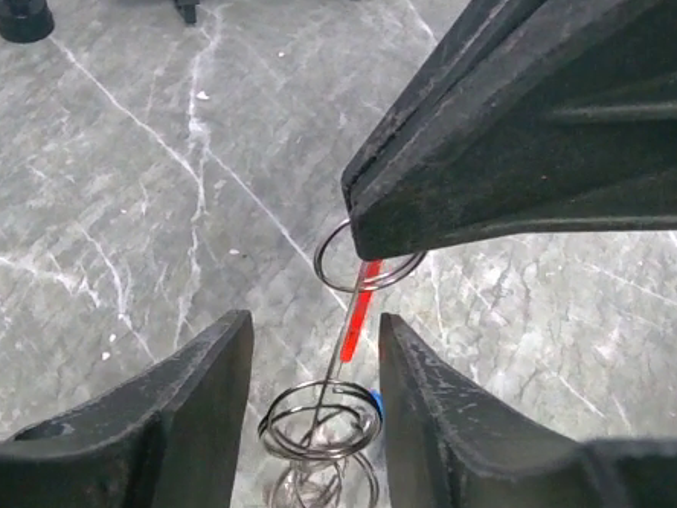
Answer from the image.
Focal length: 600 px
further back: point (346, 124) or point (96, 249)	point (346, 124)
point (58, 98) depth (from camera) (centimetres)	42.1
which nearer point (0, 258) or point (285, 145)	point (0, 258)
